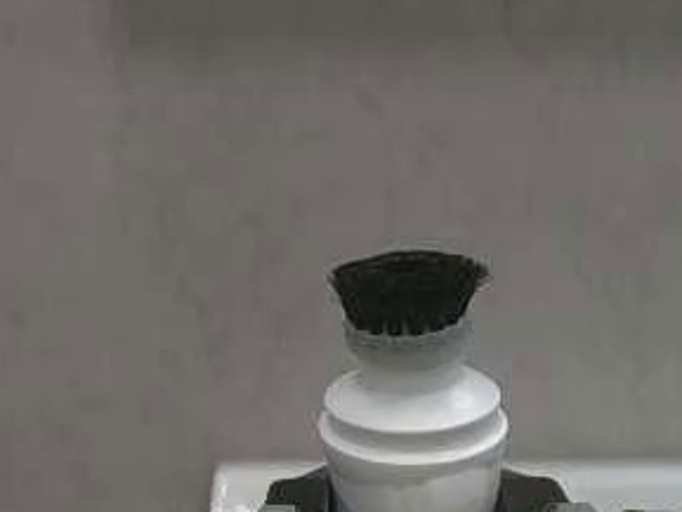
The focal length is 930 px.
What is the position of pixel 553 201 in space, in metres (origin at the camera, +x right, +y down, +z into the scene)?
(0.123, -0.031, 0.534)

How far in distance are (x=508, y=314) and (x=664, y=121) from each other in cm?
14.2

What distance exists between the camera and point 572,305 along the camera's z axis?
1.785 ft

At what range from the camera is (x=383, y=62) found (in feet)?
1.70

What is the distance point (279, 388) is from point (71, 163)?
17.4 cm

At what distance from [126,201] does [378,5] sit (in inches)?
7.00

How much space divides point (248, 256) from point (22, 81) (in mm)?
156

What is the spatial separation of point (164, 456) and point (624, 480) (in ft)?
0.90

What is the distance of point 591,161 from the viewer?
1.740 ft

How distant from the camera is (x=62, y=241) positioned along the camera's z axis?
1.739 feet

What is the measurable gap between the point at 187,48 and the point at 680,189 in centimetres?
29.2

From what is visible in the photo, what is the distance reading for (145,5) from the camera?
510mm

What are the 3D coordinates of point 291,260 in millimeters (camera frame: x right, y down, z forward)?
(-28, 3, 535)

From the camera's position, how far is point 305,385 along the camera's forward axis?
1.795 feet

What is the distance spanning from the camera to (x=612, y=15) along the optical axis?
0.52m

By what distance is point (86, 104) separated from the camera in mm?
518

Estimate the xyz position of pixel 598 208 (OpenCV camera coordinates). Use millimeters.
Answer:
(149, -27, 535)

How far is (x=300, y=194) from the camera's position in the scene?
1.735 feet
